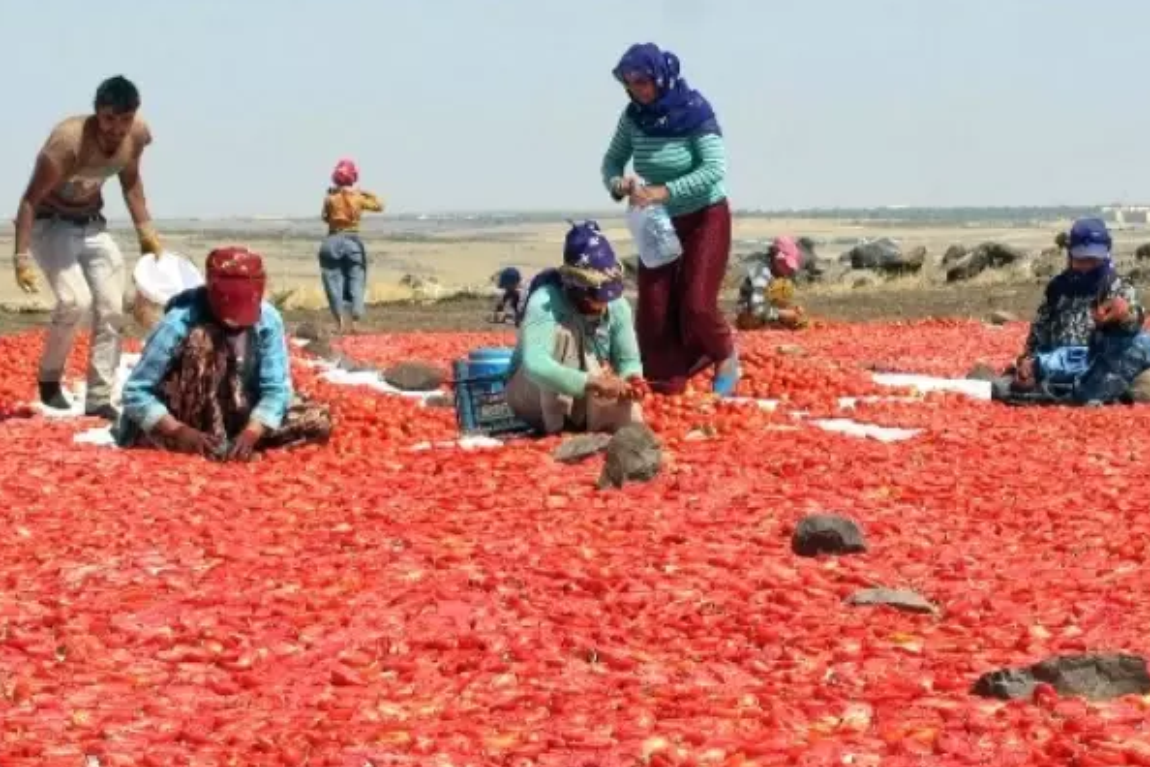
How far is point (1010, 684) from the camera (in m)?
7.758
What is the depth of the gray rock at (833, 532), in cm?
1051.6
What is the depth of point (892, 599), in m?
9.250
